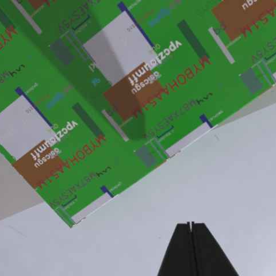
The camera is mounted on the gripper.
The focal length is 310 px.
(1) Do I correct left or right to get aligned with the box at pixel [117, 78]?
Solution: Going by the photo, left.
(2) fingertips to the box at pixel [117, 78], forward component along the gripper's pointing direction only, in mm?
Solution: About 36 millimetres.
